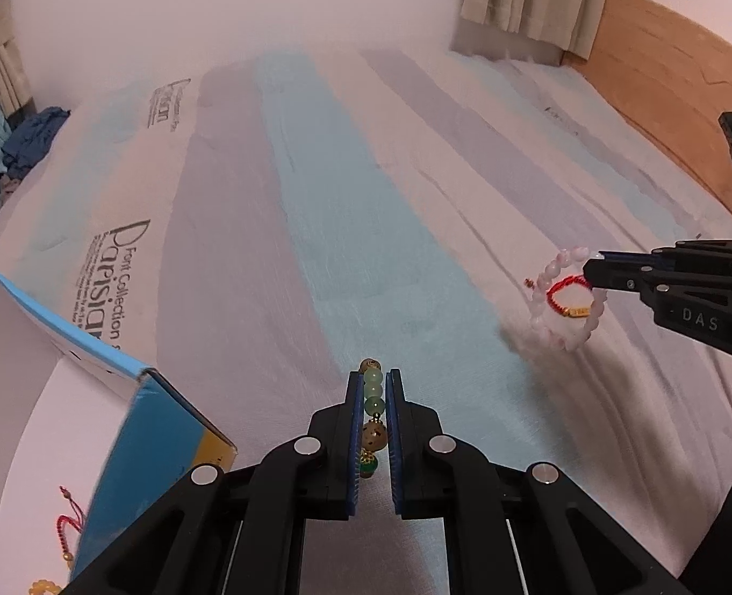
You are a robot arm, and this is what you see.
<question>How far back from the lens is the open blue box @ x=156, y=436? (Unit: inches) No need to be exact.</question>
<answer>4 in</answer>
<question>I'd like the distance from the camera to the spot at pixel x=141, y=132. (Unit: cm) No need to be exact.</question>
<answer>52 cm</answer>
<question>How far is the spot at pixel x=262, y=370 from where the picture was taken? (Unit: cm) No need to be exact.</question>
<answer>24 cm</answer>
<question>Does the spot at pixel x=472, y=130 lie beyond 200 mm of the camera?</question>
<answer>yes</answer>
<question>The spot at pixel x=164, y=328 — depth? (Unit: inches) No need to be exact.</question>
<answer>10 in</answer>
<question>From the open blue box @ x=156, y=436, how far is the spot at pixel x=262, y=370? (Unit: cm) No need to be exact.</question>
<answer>13 cm</answer>
